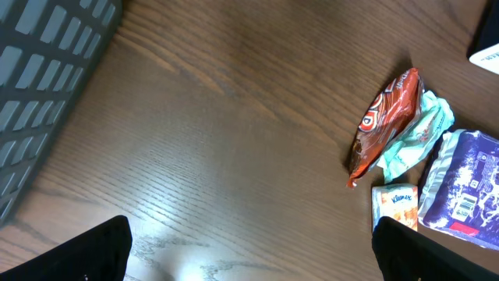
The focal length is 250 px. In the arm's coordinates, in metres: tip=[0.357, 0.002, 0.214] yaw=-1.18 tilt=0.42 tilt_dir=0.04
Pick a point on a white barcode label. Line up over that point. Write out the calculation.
White barcode label: pixel (466, 203)
Going straight down, the gripper lands at: (223, 156)
Error right in the picture ≈ 0.289 m
Error up in the picture ≈ -0.053 m
Picture right, in the arm's axes = (cos(yaw), sin(yaw)) = (cos(-1.18), sin(-1.18)) = (0.381, -0.925)
Picture up, in the arm's axes = (-sin(yaw), cos(yaw)) = (0.925, 0.381)
Move = error right × picture right + error up × picture up = 0.289 × (0.381, -0.925) + (-0.053) × (0.925, 0.381) = (0.061, -0.288) m
New position = tip + move = (0.357, 0.002) + (0.061, -0.288) = (0.418, -0.286) m
Length of the move = √(0.061² + (-0.288)²) = 0.294 m
Lined up before moving (within 0.02 m)? 0.294 ≥ 0.02, so no
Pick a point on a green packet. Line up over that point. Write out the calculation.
Green packet: pixel (408, 149)
Going straight down, the gripper lands at: (223, 156)
Error right in the picture ≈ 0.218 m
Error up in the picture ≈ 0.012 m
Picture right, in the arm's axes = (cos(yaw), sin(yaw)) = (cos(-1.18), sin(-1.18)) = (0.381, -0.925)
Picture up, in the arm's axes = (-sin(yaw), cos(yaw)) = (0.925, 0.381)
Move = error right × picture right + error up × picture up = 0.218 × (0.381, -0.925) + 0.012 × (0.925, 0.381) = (0.094, -0.197) m
New position = tip + move = (0.357, 0.002) + (0.094, -0.197) = (0.451, -0.195) m
Length of the move = √(0.094² + (-0.197)²) = 0.218 m
Lined up before moving (within 0.02 m)? 0.218 ≥ 0.02, so no
